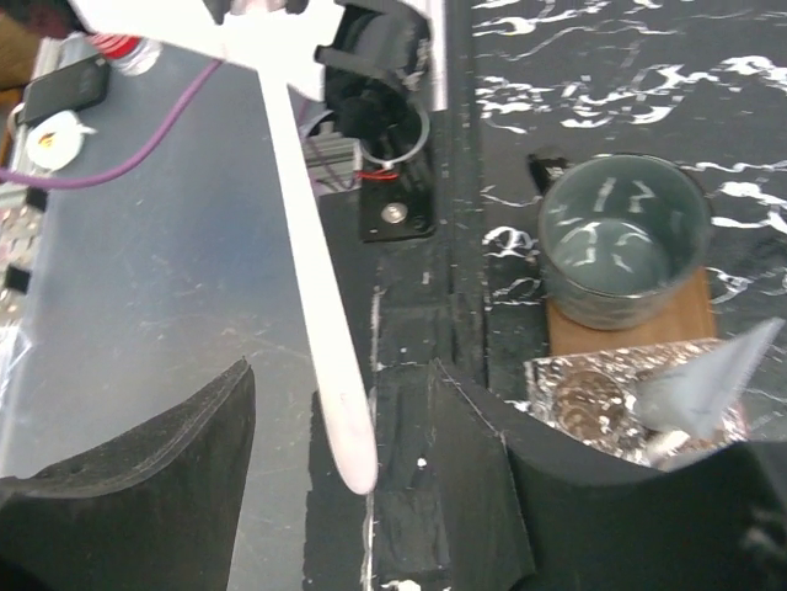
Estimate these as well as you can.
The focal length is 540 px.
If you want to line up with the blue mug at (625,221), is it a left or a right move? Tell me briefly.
With the gripper as reference, the blue mug at (625,221) sits to the right.
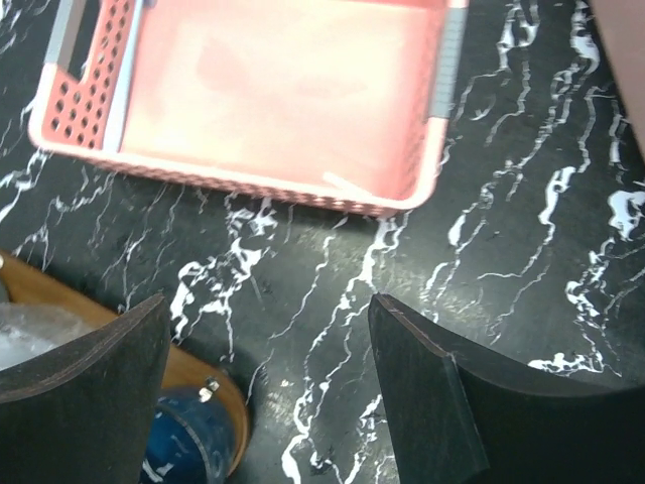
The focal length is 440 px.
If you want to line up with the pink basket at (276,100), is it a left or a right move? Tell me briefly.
With the gripper as reference, the pink basket at (276,100) sits to the right.
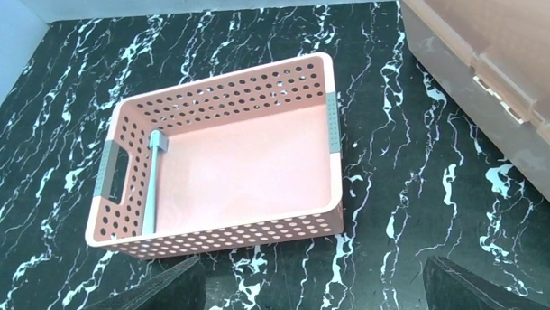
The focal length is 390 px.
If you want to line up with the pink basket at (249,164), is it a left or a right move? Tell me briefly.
With the gripper as reference, the pink basket at (249,164) sits to the left.
